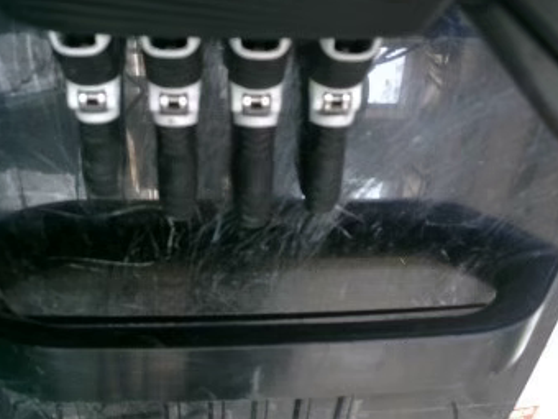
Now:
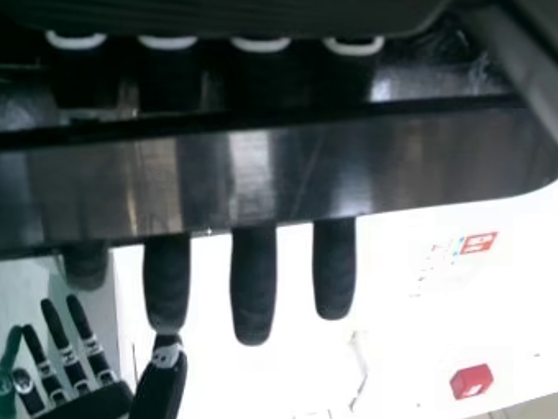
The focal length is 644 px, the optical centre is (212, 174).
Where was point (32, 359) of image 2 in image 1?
out of view
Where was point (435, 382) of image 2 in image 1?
out of view
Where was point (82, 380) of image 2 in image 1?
out of view
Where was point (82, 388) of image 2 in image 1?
out of view
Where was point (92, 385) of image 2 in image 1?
out of view
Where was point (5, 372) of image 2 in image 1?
out of view
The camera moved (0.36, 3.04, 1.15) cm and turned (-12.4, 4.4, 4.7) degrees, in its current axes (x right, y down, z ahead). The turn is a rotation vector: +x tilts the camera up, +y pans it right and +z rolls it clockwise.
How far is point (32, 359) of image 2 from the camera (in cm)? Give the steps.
Same point in image 1: out of view, so can't triangulate
Depth by eye: about 41.2 cm
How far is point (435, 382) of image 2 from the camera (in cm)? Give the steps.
Same point in image 1: out of view, so can't triangulate
Depth by eye: about 118.8 cm
